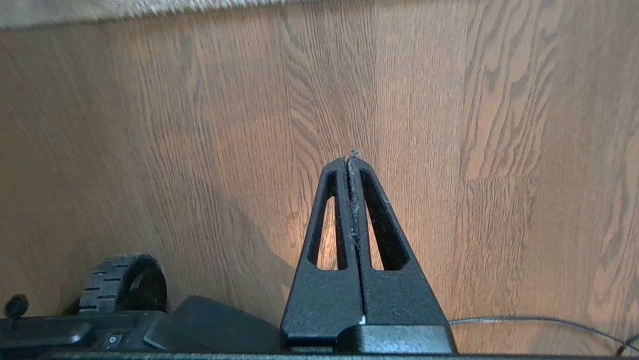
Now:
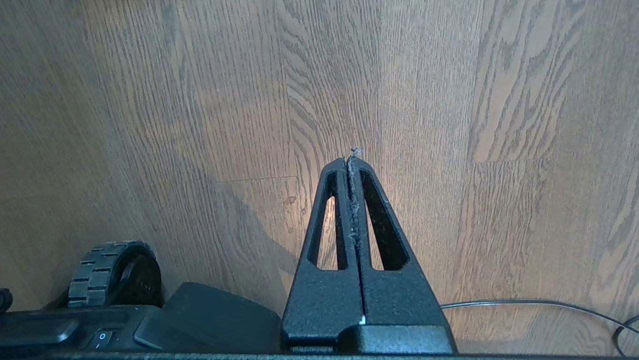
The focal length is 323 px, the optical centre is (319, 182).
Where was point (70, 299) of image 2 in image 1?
[80, 307]
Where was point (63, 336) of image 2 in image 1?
[76, 337]
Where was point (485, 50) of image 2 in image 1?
[471, 76]
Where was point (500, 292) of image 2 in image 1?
[499, 309]
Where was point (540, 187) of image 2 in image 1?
[530, 203]
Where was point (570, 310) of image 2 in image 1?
[570, 328]
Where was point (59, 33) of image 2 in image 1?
[89, 62]
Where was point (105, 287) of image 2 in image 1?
[114, 296]
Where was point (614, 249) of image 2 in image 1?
[608, 265]
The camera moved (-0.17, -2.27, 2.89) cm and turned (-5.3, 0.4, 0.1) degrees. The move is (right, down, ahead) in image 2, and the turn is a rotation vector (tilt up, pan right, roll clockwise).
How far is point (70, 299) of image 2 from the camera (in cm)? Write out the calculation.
In image 1: (80, 307)
Lens distortion: small
Without the rotation = (80, 307) rotated by (5.3, -0.4, -0.1) degrees = (84, 275)
Shift in y = 275 - 299 = -24 px
Pixels from centre = 275 - 182 = 93 px
Depth = (focal length * move down - pixels from centre * move ahead) / shift = (323 * (-2.27) - 93 * 2.89) / (-24) = (-733.21 - 268.77) / (-24) = -1001.98 / (-24) = 41.7 cm
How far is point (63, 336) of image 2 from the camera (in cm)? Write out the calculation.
In image 1: (76, 337)
Lens distortion: small
Without the rotation = (76, 337) rotated by (5.3, -0.4, -0.1) degrees = (82, 303)
Shift in y = 303 - 336 = -33 px
Pixels from centre = 303 - 182 = 121 px
Depth = (focal length * move down - pixels from centre * move ahead) / shift = (323 * (-2.27) - 121 * 2.89) / (-33) = (-733.21 - 349.69) / (-33) = -1082.9 / (-33) = 32.8 cm
